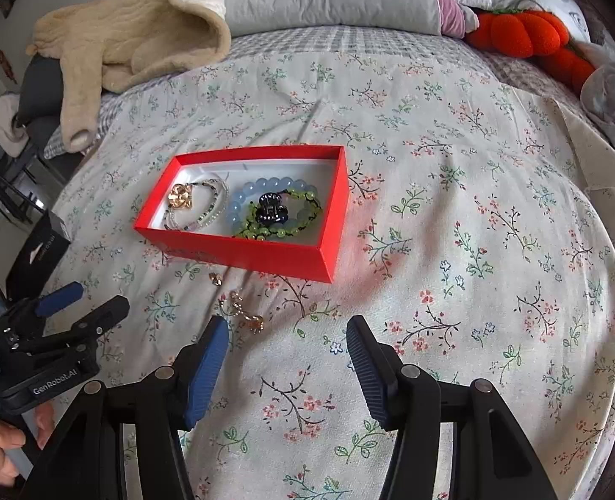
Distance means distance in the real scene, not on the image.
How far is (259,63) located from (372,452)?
0.546 m

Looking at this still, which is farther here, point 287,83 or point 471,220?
point 287,83

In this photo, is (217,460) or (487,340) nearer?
(217,460)

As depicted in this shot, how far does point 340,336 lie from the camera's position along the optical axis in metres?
0.174

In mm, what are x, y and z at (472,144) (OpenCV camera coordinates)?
(207, -131, 258)

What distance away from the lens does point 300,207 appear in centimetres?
18.3

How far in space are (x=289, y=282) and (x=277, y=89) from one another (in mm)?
333

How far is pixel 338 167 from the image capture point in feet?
0.590

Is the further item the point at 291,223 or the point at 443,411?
the point at 291,223

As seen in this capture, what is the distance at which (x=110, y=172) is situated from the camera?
34.2cm

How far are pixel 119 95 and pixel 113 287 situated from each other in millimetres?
746

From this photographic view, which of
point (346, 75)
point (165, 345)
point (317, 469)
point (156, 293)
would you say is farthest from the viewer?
point (346, 75)

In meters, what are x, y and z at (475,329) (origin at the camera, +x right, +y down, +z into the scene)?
(0.130, 0.059, 0.163)

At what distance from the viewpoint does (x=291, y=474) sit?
126 millimetres

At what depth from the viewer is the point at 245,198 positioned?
8.27 inches

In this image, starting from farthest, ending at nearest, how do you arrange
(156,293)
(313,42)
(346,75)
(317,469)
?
1. (313,42)
2. (346,75)
3. (156,293)
4. (317,469)

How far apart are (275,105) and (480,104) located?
328 mm

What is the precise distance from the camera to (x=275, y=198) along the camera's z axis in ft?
0.601

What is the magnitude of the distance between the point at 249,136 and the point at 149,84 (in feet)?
1.473

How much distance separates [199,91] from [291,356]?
0.496 m

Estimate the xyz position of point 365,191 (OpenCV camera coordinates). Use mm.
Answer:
(55, -55, 236)

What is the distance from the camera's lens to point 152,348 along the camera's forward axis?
195mm

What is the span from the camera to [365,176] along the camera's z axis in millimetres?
244
